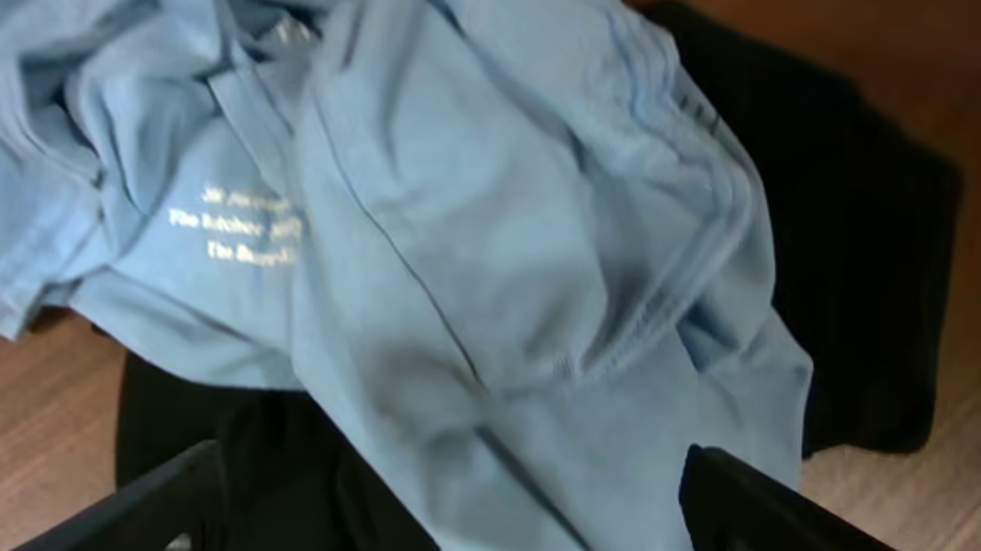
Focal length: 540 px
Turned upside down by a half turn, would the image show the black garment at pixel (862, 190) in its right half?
No
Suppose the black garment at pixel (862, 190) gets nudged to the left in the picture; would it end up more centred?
Yes
